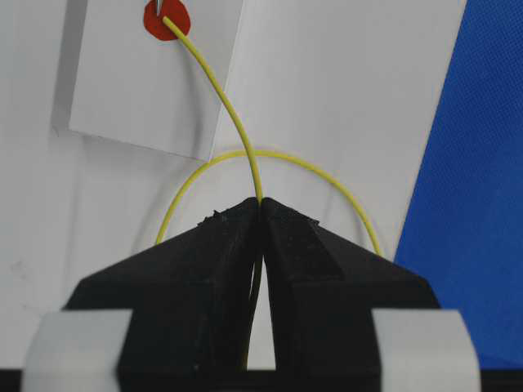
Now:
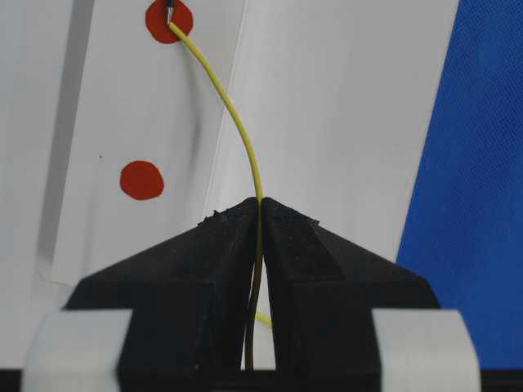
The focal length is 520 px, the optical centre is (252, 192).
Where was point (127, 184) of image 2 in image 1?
[151, 22]
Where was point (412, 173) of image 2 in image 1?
[451, 33]
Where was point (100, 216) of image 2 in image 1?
[122, 57]
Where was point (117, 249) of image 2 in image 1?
[139, 94]
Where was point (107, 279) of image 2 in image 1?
on the gripper
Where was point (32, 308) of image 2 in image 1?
[48, 166]
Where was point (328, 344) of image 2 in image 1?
on the gripper
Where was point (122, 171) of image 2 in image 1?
[146, 7]
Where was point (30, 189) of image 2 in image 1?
[47, 35]
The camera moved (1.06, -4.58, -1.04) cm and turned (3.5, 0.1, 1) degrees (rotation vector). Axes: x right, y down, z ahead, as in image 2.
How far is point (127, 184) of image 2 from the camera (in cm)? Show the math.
In image 1: (151, 22)
Lens distortion: small
Corrected for the turn = (151, 22) rotated by (-3.5, -0.1, -1) degrees = (149, 58)
Shift in y = 58 - 184 = -126 px
Pixels from centre = 58 - 192 = -134 px
Depth = (focal length × move down - pixels from centre × move ahead) / shift = (520 × (-4.58) - (-134) × (-1.04)) / (-126) = (-2381.6 - 139.36) / (-126) = -2520.96 / (-126) = 20.0 cm
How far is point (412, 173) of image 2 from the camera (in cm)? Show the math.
In image 1: (451, 33)
Lens distortion: small
Corrected for the turn = (451, 33) rotated by (-3.5, -0.1, -1) degrees = (444, 64)
Shift in y = 64 - 173 = -109 px
Pixels from centre = 64 - 192 = -128 px
Depth = (focal length × move down - pixels from centre × move ahead) / shift = (520 × (-4.58) - (-128) × (-1.04)) / (-109) = (-2381.6 - 133.12) / (-109) = -2514.72 / (-109) = 23.1 cm
